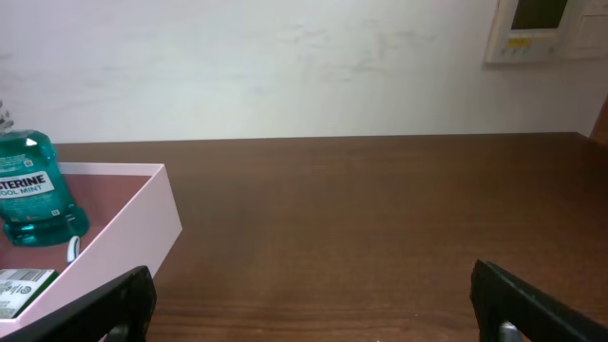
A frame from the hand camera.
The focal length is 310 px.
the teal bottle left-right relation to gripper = left
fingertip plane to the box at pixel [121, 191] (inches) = 10
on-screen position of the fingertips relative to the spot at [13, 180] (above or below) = below
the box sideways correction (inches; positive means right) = -8
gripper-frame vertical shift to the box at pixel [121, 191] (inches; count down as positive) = 4
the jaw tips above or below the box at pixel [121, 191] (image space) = below
